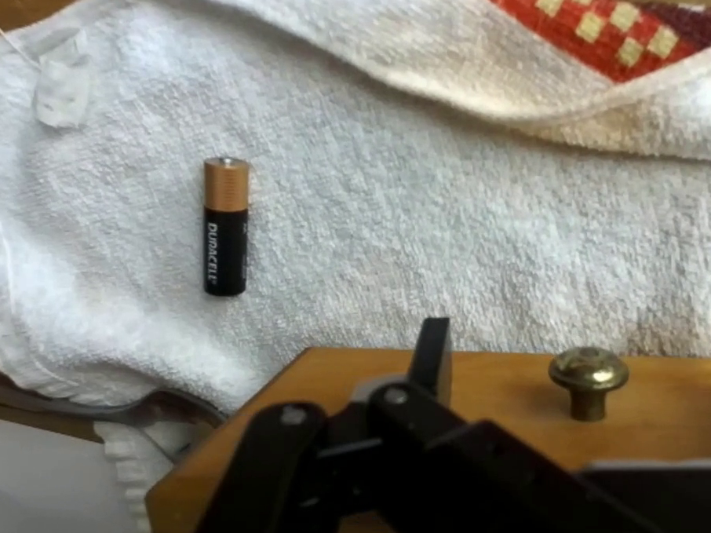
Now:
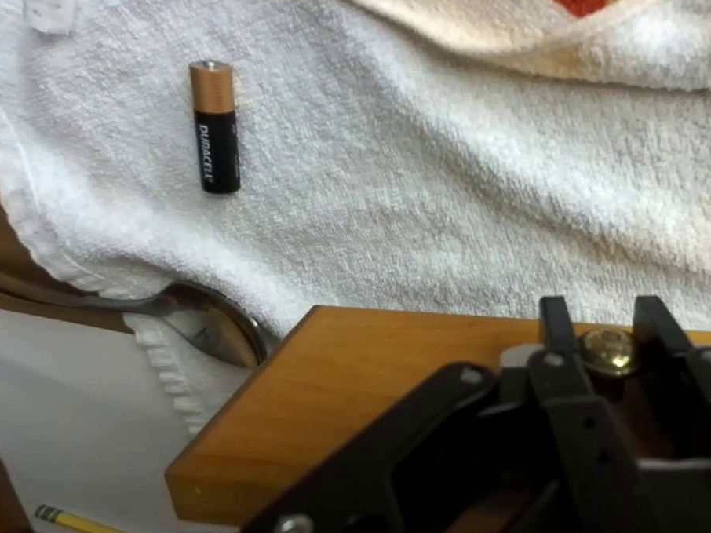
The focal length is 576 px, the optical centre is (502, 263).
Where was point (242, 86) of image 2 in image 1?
[258, 183]
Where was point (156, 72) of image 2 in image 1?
[167, 168]
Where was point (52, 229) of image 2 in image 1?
[24, 332]
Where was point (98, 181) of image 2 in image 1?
[87, 280]
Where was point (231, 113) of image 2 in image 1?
[243, 211]
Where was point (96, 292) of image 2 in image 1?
[66, 398]
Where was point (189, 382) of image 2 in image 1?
hidden
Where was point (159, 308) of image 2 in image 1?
[138, 417]
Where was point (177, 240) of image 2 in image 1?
[170, 344]
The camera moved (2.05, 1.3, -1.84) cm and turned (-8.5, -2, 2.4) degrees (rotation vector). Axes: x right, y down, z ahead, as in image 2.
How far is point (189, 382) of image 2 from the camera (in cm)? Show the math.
In image 1: hidden, so can't triangulate
Depth by eye: about 30.0 cm
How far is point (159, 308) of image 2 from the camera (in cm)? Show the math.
In image 1: (138, 417)
Lens distortion: small
With the camera's turn undone = (138, 417) rotated by (8.5, 2, -2.4) degrees = (180, 340)
Parallax in y = 340 - 308 = 32 px
Pixels from centre = 340 - 263 = 77 px
Depth = (focal length * move down - pixels from centre * move ahead) / parallax = (576 * 1.3 - 77 * (-1.84)) / 32 = (748.8 - (-141.68)) / 32 = 890.48 / 32 = 27.8 cm
